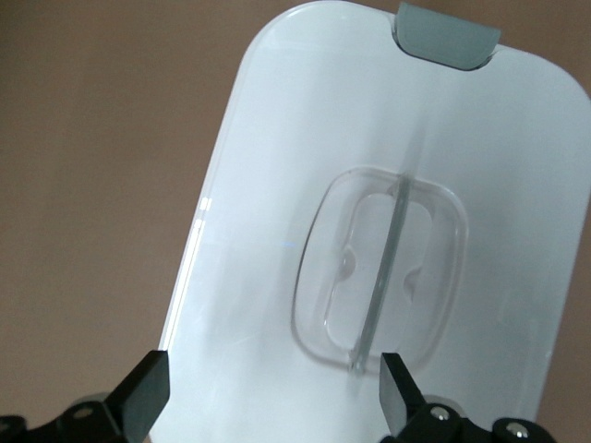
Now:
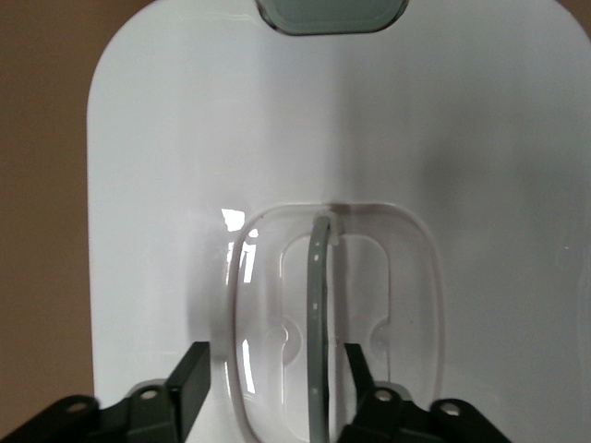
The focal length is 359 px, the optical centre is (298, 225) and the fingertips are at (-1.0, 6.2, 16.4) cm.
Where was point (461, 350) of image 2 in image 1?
[464, 305]
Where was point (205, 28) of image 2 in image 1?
[350, 29]
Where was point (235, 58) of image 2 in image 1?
[365, 56]
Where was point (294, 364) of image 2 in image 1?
[344, 283]
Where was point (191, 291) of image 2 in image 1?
[285, 208]
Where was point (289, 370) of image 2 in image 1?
[339, 287]
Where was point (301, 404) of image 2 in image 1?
[342, 316]
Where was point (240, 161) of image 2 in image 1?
[348, 129]
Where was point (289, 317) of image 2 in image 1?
[351, 247]
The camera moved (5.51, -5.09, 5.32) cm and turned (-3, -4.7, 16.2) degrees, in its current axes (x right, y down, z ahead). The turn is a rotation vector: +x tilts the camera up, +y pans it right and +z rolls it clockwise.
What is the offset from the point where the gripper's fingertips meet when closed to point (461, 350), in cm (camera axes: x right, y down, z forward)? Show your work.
In image 1: (464, 305)
Lens distortion: small
Without the rotation = (464, 305) rotated by (3, 4.7, -16.2) degrees = (514, 233)
Disparity in y = 233 − 350 = -117 px
Pixels from centre = 233 − 225 = 8 px
Depth = (focal length × move down − pixels from centre × move ahead) / disparity = (359 × (-5.09) − 8 × 5.32) / (-117) = (-1827.31 − 42.56) / (-117) = -1869.87 / (-117) = 16.0 cm
Right of the camera = (x − centre x) × depth / focal length = (461 − 298) × 16.0 / 359 = 7.3 cm
Down from the camera = (y − centre y) × depth / focal length = (350 − 225) × 16.0 / 359 = 5.6 cm
Offset = (right, down, depth) − fingertips = (7.3, 5.6, 16.0) − (-1.0, 6.2, 16.4) = (8.3, -0.6, -0.4) cm
Is that point where the fingertips would close? no
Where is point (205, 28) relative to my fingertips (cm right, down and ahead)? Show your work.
In image 1: (350, 29)
Lens distortion: small
Without the rotation = (350, 29) rotated by (3, 4.7, -16.2) degrees = (320, -9)
Disparity in x = 320 − 205 = 115 px
Pixels from centre = 320 − 298 = 22 px
Depth = (focal length × move right − pixels from centre × move ahead) / disparity = (359 × 5.51 − 22 × 5.32) / 115 = (1978.09 − 117.04) / 115 = 1861.05 / 115 = 16.2 cm
Right of the camera = (x − centre x) × depth / focal length = (205 − 298) × 16.2 / 359 = -4.2 cm
Down from the camera = (y − centre y) × depth / focal length = (28 − 225) × 16.2 / 359 = -8.9 cm
Offset = (right, down, depth) − fingertips = (-4.2, -8.9, 16.2) − (-1.0, 6.2, 16.4) = (-3.2, -15.1, -0.2) cm
Is that point where the fingertips would close? no
